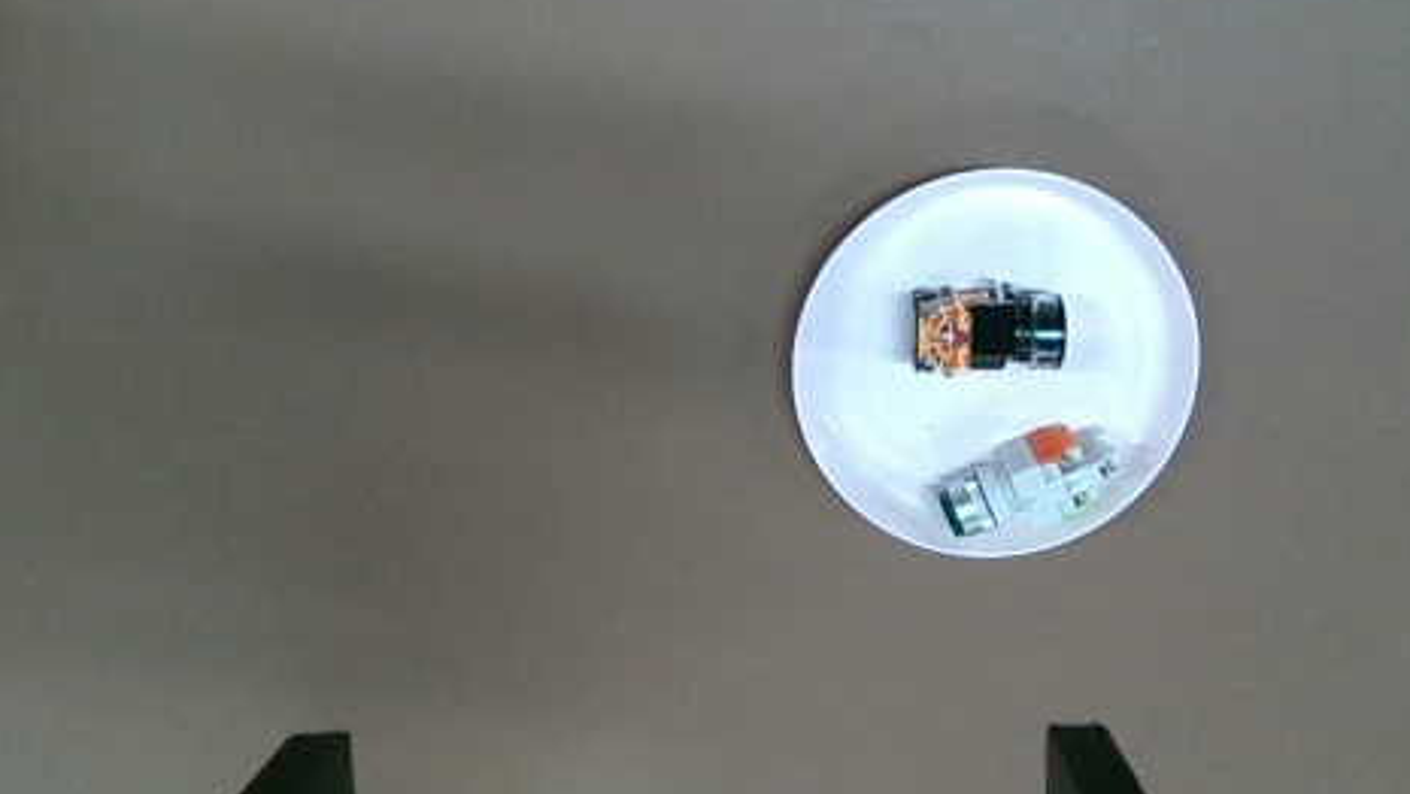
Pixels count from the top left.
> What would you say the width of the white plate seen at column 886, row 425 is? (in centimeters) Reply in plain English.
It's about 18.6 cm across.
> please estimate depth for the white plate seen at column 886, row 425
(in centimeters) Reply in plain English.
Depth: 55.4 cm.
